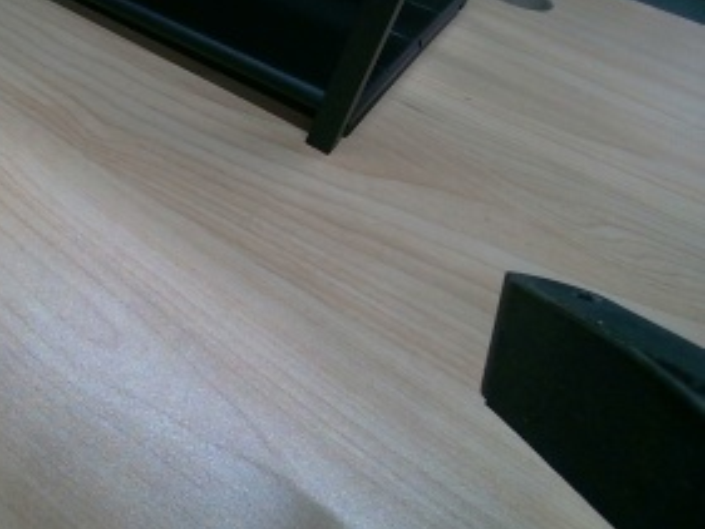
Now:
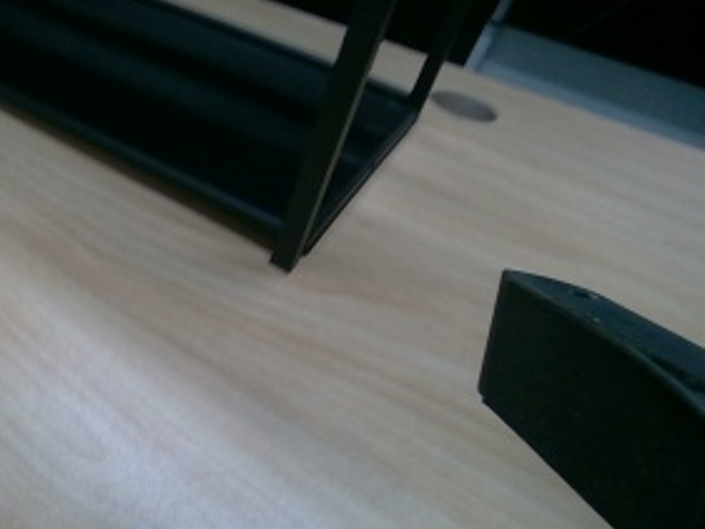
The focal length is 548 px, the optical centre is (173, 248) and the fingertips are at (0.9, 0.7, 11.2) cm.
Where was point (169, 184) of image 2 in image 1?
[193, 54]
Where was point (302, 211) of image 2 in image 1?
[345, 91]
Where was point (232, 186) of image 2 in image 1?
[266, 59]
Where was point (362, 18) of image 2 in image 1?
out of view
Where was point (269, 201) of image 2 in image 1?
[312, 77]
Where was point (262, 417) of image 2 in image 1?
[301, 305]
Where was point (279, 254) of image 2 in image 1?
[318, 135]
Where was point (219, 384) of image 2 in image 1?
[252, 268]
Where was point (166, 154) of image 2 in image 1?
[191, 22]
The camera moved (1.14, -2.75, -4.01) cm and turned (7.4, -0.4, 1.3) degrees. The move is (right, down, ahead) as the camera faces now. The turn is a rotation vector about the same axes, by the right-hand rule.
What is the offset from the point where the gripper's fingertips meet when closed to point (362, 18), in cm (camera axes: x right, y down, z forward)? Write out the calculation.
Match in image 1: out of view, so can't triangulate
Depth by eye ≈ 24.8 cm
Right of the camera = (x - centre x) × depth / focal length = (362 - 173) × 24.8 / 548 = 8.6 cm
Down from the camera = (y - centre y) × depth / focal length = (18 - 248) × 24.8 / 548 = -10.4 cm
From the fingertips = (right, down, depth) - fingertips = (8.6, -10.4, 24.8) - (0.9, 0.7, 11.2) = (7.7, -11.1, 13.6) cm
Between the fingers? no
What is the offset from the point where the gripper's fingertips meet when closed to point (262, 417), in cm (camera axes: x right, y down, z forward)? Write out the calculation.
Match in image 1: (301, 305)
Lens distortion: small
With the camera's turn undone = (301, 305) rotated by (-7.4, 0.4, -1.3) degrees = (310, 375)
Parallax in x = 310 - 262 = 48 px
Pixels from centre = 310 - 173 = 137 px
Depth = (focal length × move right - pixels from centre × move ahead) / parallax = (548 × 1.14 - 137 × (-4.01)) / 48 = (624.72 - (-549.37)) / 48 = 1174.09 / 48 = 24.5 cm
Right of the camera = (x - centre x) × depth / focal length = (262 - 173) × 24.5 / 548 = 4.0 cm
Down from the camera = (y - centre y) × depth / focal length = (417 - 248) × 24.5 / 548 = 7.6 cm
From the fingertips = (right, down, depth) - fingertips = (4.0, 7.6, 24.5) - (0.9, 0.7, 11.2) = (3.1, 6.9, 13.3) cm
Between the fingers? no
